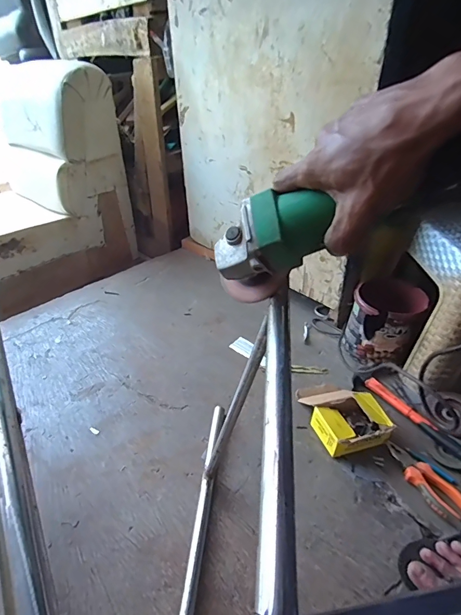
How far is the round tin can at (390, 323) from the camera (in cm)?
87.0
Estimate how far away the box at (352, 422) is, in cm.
74.8
